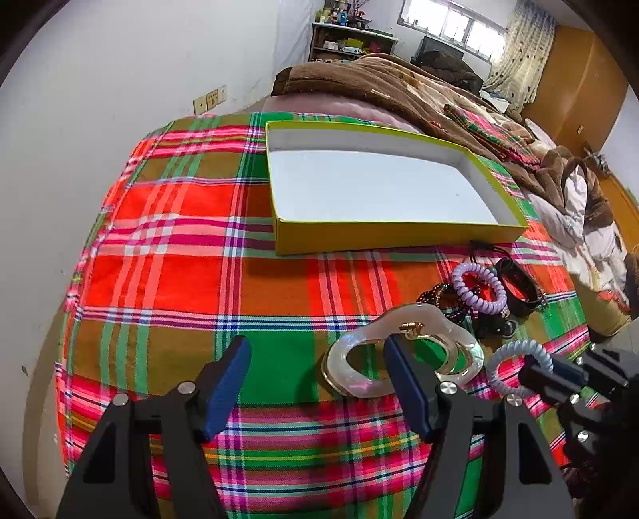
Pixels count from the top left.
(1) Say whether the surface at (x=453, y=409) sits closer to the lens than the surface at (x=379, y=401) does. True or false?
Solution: True
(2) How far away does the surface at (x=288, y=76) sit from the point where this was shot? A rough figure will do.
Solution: Maybe 39 cm.
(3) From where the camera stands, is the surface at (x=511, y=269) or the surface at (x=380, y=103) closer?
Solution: It's the surface at (x=511, y=269).
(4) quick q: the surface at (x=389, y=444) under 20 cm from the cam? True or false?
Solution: True
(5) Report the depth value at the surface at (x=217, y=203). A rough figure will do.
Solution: Around 18 cm.
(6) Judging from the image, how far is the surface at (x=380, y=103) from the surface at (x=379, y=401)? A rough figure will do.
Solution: They're about 49 cm apart.
